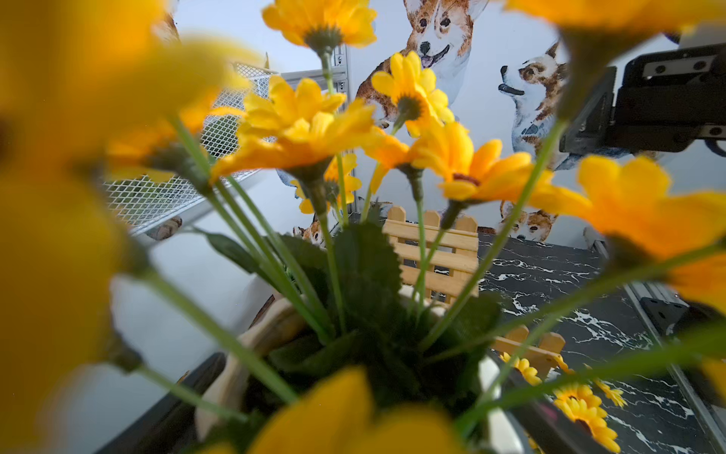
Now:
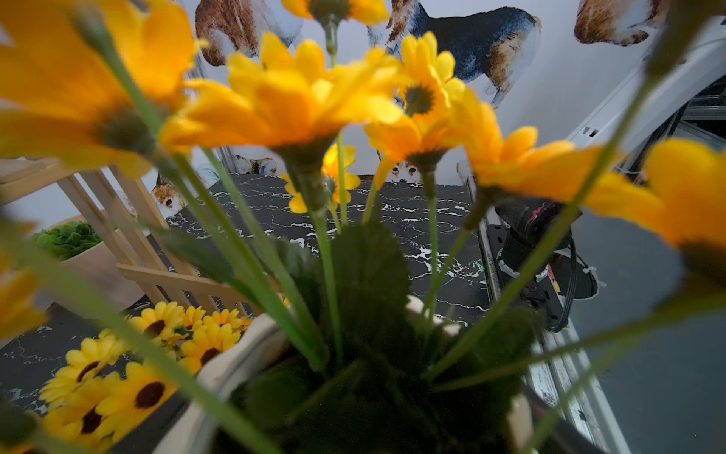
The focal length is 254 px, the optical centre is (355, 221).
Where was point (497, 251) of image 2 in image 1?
[665, 327]
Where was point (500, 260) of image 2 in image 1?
[673, 336]
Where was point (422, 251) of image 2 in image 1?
[578, 315]
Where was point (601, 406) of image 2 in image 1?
out of view
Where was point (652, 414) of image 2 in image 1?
out of view
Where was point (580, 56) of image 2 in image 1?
out of view
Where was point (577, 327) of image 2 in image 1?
out of view
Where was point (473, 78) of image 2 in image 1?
[618, 156]
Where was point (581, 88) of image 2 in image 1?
out of view
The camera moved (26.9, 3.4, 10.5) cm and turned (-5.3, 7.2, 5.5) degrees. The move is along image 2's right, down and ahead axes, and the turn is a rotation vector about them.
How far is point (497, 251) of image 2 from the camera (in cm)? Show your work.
In image 1: (665, 327)
Lens distortion: small, but non-square pixels can throw off triangulation
Estimated depth ≈ 44.1 cm
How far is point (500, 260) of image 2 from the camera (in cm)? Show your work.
In image 1: (673, 336)
Lens distortion: small, but non-square pixels can throw off triangulation
Estimated depth ≈ 41.3 cm
